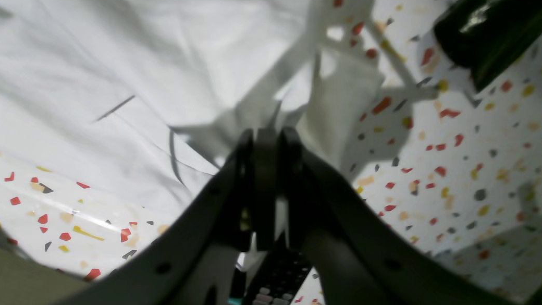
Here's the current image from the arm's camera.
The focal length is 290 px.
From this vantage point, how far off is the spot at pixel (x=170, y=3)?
21.6 cm
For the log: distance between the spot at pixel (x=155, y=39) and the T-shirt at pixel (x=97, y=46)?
4.4 cm
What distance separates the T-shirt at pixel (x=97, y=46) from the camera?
22.0 cm
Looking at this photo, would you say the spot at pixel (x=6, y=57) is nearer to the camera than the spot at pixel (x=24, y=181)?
yes
